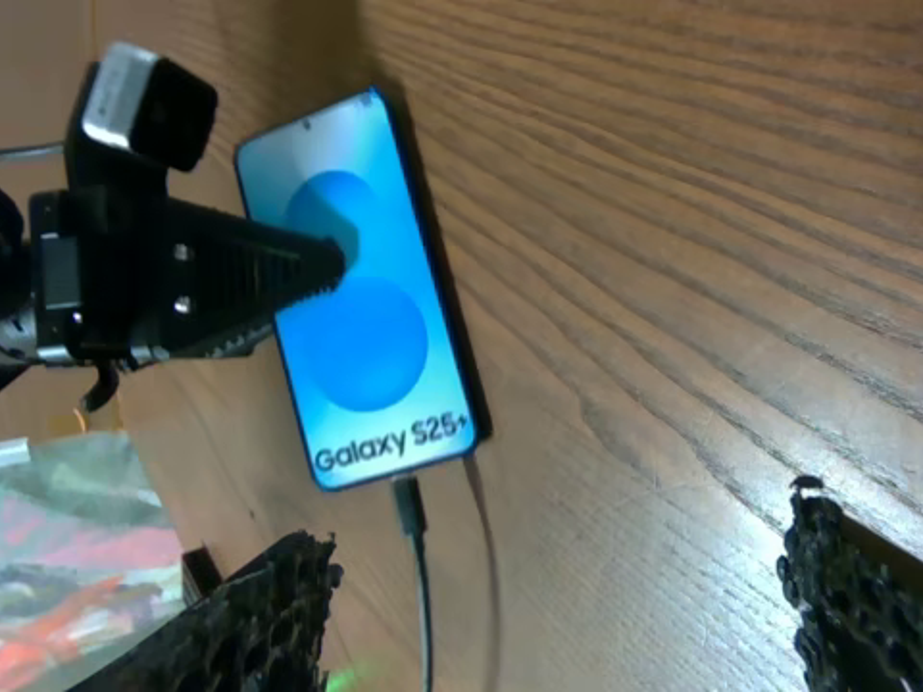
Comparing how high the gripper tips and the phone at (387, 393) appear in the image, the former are lower.
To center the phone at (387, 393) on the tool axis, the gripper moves 6 cm left and 6 cm down.
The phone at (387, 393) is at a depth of 26 cm.
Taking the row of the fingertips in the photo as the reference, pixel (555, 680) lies below it.
